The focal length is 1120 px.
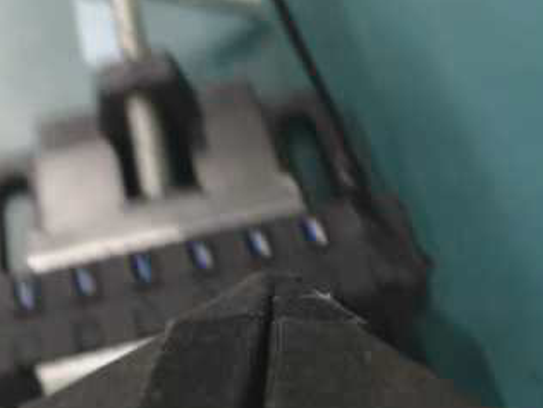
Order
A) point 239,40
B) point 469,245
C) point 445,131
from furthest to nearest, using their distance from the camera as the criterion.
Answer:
1. point 239,40
2. point 445,131
3. point 469,245

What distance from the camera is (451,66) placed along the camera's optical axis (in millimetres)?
535

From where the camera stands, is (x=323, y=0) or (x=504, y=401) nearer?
(x=504, y=401)

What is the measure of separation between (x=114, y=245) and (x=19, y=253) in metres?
0.093

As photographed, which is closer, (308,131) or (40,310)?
(40,310)

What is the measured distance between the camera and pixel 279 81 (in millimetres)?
541

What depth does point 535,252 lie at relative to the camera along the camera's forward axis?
0.453m

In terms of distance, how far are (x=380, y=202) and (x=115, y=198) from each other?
0.114 meters

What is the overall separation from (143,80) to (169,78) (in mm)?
11

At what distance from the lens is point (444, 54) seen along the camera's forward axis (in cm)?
54.1

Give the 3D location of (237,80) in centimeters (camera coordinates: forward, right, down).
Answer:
(50.5, -1.5, -5.5)

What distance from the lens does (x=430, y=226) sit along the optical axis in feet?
1.537

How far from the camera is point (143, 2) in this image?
59.3 cm

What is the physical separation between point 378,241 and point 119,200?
118mm

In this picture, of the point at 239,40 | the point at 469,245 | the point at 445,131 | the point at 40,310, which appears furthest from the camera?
the point at 239,40

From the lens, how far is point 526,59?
533 millimetres

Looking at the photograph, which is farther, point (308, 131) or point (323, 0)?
point (323, 0)

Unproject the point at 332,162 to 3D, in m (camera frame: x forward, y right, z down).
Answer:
(0.488, 0.027, -0.018)

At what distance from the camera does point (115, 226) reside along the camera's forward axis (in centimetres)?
41.2

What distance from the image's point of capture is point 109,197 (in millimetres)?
458

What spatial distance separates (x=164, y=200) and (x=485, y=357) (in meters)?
0.136

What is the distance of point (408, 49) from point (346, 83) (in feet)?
0.123

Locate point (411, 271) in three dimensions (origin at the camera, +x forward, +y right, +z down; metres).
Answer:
(0.384, 0.048, 0.023)
